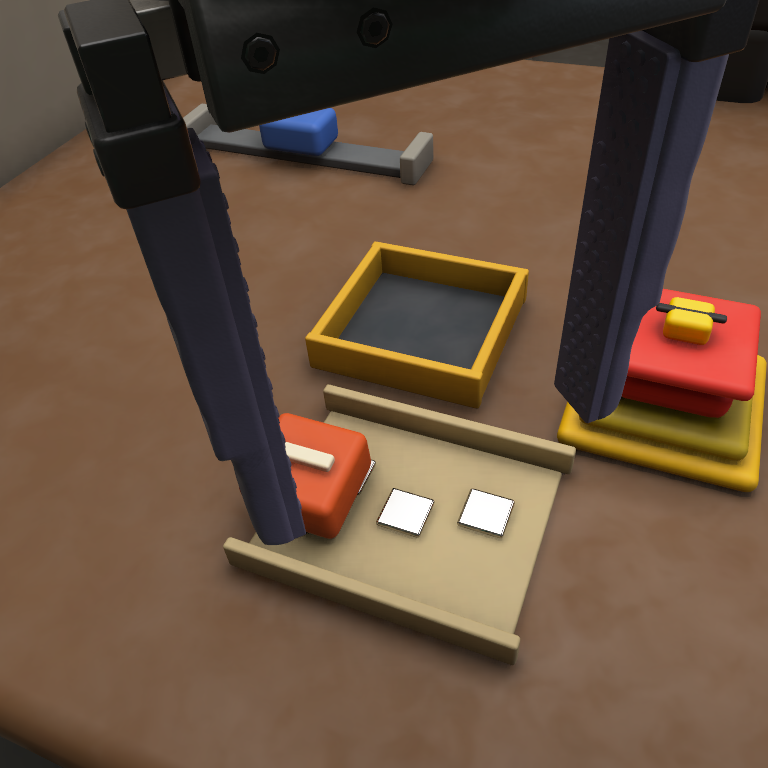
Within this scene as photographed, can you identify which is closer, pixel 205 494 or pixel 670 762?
pixel 670 762

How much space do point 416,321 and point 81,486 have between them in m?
0.26

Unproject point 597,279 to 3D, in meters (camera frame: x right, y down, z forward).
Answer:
(0.050, -0.024, 0.170)

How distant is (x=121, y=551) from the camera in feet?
1.43

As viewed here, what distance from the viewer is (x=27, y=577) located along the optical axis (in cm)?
42.6

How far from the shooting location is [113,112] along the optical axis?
0.318 feet

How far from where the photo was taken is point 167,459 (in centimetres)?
48.4

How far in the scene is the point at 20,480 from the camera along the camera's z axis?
47.8 cm

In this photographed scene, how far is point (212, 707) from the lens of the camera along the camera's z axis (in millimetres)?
365

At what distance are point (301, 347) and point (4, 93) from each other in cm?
46.1

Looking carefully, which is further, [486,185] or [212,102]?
[486,185]

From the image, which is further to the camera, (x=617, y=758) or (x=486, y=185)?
(x=486, y=185)

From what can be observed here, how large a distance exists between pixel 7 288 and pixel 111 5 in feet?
2.00

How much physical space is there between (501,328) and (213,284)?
40.9cm

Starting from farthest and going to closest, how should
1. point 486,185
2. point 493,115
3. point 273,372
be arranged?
point 493,115
point 486,185
point 273,372

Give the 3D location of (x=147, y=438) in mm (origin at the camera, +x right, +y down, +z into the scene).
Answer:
(-162, 37, 498)

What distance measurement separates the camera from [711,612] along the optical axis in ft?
1.26

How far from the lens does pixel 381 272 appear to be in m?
0.61

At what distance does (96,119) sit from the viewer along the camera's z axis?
102 mm

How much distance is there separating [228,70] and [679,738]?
362 mm

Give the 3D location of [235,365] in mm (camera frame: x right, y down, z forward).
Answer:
(-27, -3, 133)

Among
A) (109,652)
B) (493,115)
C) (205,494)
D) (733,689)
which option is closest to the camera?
(733,689)

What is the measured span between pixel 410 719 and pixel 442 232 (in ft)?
1.40
